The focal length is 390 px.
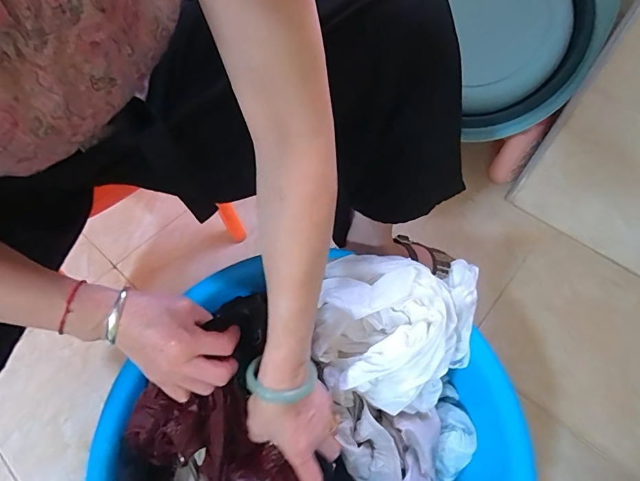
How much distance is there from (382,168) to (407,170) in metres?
0.03

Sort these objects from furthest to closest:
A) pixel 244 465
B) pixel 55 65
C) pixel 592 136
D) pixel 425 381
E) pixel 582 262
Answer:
1. pixel 582 262
2. pixel 592 136
3. pixel 425 381
4. pixel 244 465
5. pixel 55 65

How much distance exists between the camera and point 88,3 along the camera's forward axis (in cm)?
20.3

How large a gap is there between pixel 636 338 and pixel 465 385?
1.258ft

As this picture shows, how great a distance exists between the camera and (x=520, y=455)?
0.45 m

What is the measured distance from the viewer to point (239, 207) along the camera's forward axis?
841 millimetres

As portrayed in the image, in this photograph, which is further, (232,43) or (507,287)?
(507,287)

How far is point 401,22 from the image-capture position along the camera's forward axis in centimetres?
40.4

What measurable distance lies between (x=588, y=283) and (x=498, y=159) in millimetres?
299

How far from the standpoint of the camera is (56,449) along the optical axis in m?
0.60

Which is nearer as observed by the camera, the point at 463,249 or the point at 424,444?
the point at 424,444

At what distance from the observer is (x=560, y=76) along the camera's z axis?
67.1 cm

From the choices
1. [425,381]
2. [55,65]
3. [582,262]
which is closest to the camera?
[55,65]

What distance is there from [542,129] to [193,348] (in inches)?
28.22

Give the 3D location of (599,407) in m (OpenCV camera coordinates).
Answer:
(0.447, 0.266, 0.628)

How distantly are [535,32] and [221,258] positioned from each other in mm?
710

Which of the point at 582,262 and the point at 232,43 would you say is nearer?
the point at 232,43

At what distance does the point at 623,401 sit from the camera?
2.072ft

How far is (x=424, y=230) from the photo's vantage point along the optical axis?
81.9 centimetres

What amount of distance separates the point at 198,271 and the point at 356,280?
404 millimetres

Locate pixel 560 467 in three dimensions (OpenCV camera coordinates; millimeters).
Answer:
(360, 339, 587)

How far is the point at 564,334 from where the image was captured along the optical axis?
2.282 feet

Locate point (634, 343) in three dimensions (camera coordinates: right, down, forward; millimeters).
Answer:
(546, 178, 681)
